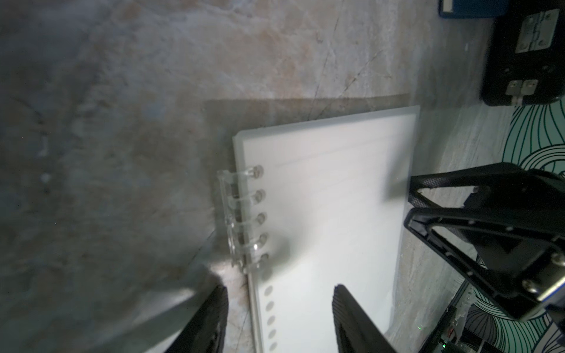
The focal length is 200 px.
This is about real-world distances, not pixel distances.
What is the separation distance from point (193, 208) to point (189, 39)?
57 millimetres

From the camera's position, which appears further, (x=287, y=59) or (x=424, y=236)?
(x=424, y=236)

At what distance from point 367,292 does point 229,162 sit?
173 mm

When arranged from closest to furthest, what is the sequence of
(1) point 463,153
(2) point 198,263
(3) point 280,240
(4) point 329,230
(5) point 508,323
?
(2) point 198,263, (3) point 280,240, (4) point 329,230, (1) point 463,153, (5) point 508,323

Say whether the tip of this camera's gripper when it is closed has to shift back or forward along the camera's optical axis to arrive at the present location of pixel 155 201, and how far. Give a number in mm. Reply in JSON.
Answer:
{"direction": "back", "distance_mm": 23}

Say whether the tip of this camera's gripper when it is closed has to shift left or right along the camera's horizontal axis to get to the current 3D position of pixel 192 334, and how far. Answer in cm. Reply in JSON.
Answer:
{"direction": "left", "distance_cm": 2.9}

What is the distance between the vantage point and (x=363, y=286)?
17.1 cm

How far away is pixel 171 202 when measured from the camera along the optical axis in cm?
7.5

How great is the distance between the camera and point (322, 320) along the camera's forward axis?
0.488 ft

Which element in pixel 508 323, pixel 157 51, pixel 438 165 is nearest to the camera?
pixel 157 51

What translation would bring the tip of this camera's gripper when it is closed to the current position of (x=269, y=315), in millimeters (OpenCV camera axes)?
(-6, 25, 21)

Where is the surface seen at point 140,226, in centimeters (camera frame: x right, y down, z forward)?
(-5.0, 1.6, 7.2)

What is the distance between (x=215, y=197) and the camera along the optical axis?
0.275 feet

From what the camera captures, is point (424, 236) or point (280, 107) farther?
point (424, 236)

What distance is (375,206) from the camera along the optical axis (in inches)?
5.87

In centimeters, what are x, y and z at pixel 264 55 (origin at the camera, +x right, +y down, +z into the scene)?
(-0.6, -4.7, 8.1)

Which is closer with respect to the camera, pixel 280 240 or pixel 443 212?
pixel 280 240

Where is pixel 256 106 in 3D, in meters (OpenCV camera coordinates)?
(-0.010, -0.029, 0.084)

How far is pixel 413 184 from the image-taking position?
0.574 ft

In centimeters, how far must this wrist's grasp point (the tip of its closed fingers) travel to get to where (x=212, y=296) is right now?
3.1

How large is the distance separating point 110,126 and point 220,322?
3.20 inches

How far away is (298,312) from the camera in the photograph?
130 millimetres

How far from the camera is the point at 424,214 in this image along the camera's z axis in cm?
13.5

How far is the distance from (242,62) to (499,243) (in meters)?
0.18

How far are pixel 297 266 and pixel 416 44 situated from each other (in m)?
0.16

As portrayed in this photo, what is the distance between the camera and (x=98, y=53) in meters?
0.06

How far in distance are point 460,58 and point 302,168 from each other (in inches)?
7.70
